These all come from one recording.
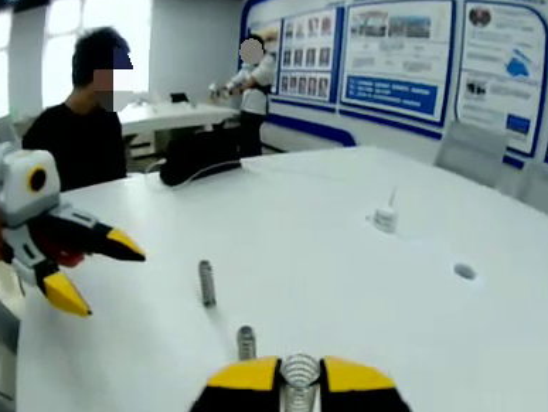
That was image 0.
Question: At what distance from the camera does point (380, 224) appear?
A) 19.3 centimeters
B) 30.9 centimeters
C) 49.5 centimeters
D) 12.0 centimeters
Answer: C

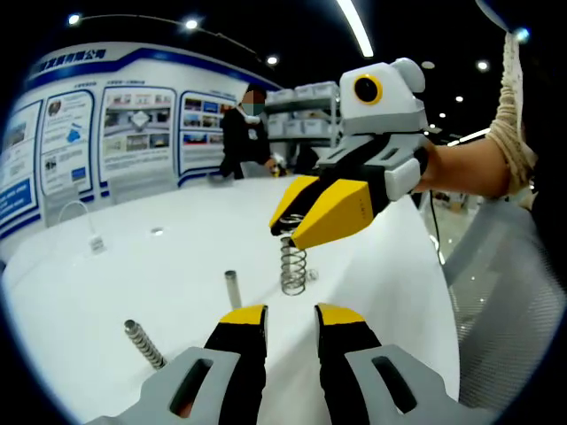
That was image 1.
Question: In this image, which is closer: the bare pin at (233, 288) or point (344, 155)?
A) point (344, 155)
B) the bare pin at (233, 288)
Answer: A

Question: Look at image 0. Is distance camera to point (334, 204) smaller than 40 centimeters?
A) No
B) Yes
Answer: A

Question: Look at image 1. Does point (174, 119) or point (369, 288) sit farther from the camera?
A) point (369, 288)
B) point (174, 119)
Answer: B

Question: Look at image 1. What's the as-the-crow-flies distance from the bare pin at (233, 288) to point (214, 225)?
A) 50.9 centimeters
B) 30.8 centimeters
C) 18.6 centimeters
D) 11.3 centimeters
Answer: B

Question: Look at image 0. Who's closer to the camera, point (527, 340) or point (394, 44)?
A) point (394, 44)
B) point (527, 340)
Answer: B

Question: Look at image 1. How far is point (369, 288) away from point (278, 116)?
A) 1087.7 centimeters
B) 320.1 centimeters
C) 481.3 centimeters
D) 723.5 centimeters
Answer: B

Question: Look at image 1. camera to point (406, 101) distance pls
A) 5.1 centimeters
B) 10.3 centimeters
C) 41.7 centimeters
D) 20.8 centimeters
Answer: B

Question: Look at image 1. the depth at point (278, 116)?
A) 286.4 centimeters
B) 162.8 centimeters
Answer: A

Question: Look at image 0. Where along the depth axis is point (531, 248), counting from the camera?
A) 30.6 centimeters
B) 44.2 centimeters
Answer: B

